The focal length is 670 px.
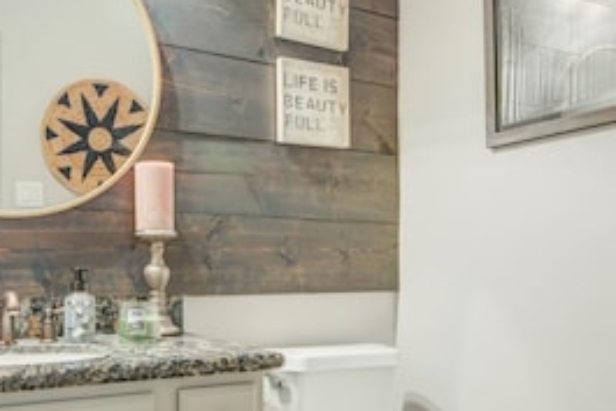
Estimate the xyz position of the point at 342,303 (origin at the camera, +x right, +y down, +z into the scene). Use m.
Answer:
(0.12, 0.34, 2.25)

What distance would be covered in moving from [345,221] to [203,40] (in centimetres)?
73

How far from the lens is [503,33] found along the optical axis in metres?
2.03

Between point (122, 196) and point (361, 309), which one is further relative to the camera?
point (361, 309)

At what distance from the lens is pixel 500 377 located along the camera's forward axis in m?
1.94

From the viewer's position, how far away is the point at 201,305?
196 cm

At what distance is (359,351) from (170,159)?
779 mm

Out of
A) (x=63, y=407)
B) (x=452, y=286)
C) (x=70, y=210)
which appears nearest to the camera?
(x=63, y=407)

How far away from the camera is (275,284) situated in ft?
6.89

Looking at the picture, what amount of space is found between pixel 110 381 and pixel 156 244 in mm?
623

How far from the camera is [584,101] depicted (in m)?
1.80

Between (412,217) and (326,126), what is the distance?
1.42 feet

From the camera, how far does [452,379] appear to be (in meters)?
2.10

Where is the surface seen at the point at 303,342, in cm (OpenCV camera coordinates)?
(-2, 45, 214)

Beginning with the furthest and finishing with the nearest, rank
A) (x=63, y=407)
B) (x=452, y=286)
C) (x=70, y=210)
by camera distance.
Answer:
1. (x=452, y=286)
2. (x=70, y=210)
3. (x=63, y=407)

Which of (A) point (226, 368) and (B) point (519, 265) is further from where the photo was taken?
(B) point (519, 265)

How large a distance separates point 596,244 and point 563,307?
19 cm

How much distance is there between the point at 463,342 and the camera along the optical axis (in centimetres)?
208

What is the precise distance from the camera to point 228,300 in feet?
6.59

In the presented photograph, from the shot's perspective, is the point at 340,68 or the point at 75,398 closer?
the point at 75,398

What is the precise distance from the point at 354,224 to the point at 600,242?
817mm

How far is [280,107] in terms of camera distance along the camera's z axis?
2.14 m

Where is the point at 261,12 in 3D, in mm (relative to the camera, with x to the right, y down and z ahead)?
(-145, -583, 2153)
